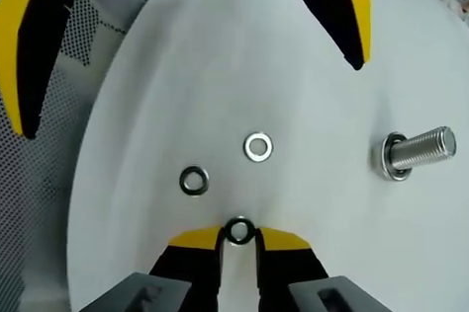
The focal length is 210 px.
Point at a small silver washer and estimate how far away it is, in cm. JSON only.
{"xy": [257, 137], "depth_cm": 13.5}
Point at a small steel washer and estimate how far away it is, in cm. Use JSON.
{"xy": [200, 172], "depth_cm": 12.9}
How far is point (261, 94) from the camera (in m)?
0.14
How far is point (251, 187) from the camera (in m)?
0.13
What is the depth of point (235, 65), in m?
0.15
